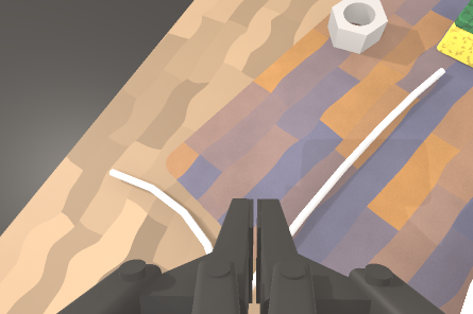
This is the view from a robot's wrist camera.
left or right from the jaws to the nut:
right
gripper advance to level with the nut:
14.5 centimeters
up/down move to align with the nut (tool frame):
up 9.0 centimeters
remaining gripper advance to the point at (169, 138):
10.4 centimeters
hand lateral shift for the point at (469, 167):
right 12.2 centimeters
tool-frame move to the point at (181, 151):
left 4.7 centimeters / up 0.4 centimeters / forward 9.6 centimeters
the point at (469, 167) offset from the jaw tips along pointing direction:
8.2 centimeters
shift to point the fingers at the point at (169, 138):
left 5.6 centimeters / up 1.1 centimeters
